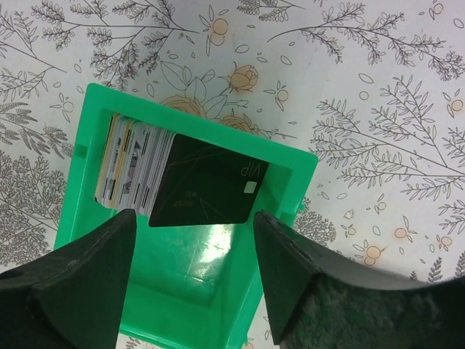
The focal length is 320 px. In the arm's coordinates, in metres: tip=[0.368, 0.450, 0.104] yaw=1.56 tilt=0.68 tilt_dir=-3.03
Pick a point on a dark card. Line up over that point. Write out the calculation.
Dark card: at (211, 181)
Spot straight below the gripper: (201, 195)
Error right in the image: about 0.006 m
Error up in the image: about 0.007 m
Image right, in the arm's axes = (cos(yaw), sin(yaw)) = (cos(1.56), sin(1.56)) = (0.011, 1.000)
Image up, in the arm's axes = (-sin(yaw), cos(yaw)) = (-1.000, 0.011)
Move = error right * image right + error up * image up = 0.006 * (0.011, 1.000) + 0.007 * (-1.000, 0.011) = (-0.007, 0.006) m
Target = tip + move = (0.368, 0.450) + (-0.007, 0.006) = (0.361, 0.456) m
Distance to move = sqrt((-0.007)^2 + 0.006^2) = 0.009 m
Already lined up (within 0.02 m)? 0.009 < 0.02, so yes
